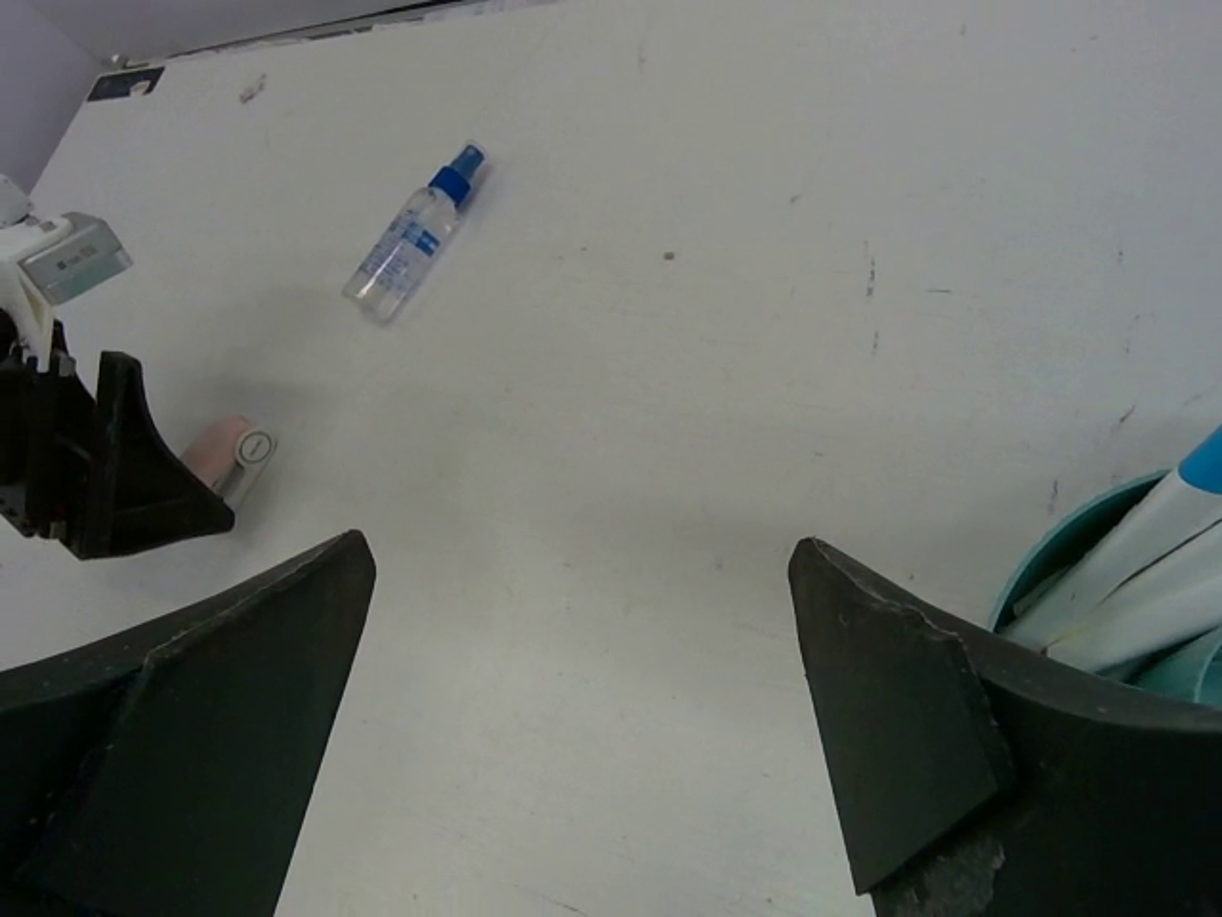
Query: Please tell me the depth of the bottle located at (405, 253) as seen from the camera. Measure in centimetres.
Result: 47.4 centimetres or so.
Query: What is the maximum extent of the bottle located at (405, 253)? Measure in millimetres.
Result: It comes to about 128 millimetres.
